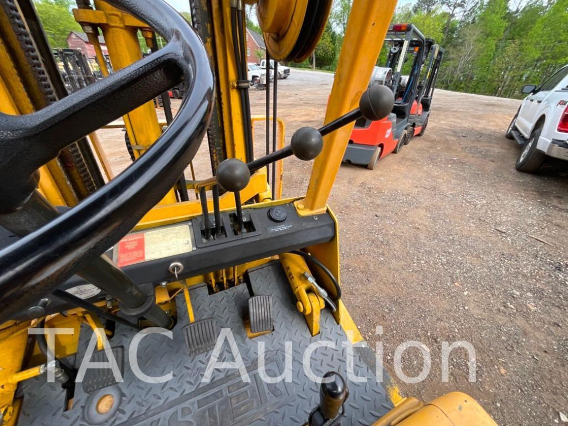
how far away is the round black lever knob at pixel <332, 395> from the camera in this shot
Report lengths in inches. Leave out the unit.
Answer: 19.9
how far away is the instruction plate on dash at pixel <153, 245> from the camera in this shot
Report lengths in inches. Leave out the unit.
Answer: 25.7
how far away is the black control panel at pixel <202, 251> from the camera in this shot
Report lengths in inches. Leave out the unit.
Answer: 25.9
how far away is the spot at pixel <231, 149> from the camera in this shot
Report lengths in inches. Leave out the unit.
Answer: 34.0
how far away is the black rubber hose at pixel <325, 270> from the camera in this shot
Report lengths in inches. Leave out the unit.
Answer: 32.7
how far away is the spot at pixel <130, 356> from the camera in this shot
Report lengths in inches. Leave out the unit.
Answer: 30.9
